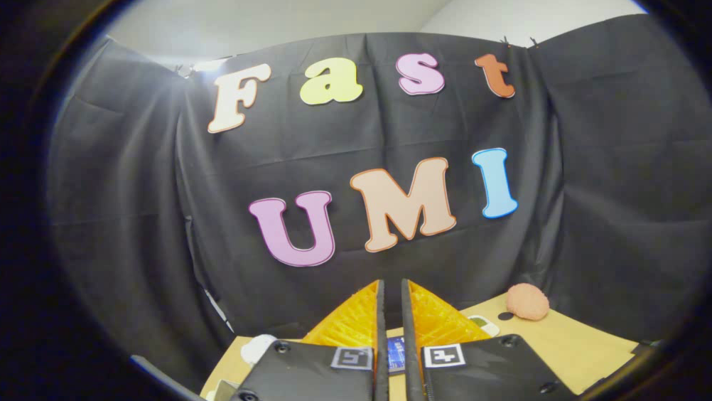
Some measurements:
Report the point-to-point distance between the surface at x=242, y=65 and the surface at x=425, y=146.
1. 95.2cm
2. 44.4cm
1.
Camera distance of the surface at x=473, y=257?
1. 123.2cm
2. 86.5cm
2.
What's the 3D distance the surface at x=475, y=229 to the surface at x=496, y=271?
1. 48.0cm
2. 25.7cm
2.
